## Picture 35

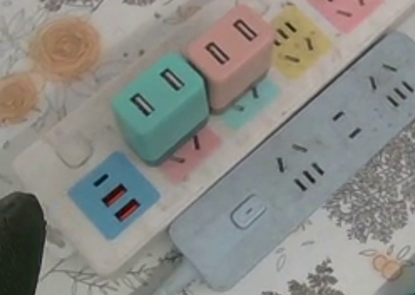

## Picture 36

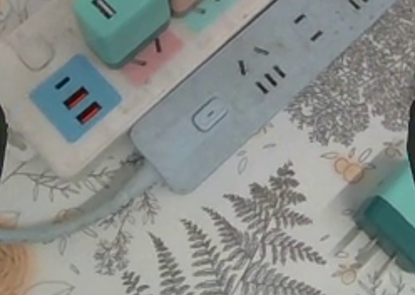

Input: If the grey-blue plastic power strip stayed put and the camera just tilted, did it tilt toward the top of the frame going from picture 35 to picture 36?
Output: No.
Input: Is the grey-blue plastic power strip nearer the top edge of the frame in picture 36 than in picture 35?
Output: Yes.
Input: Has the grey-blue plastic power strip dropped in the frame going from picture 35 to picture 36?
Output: No.
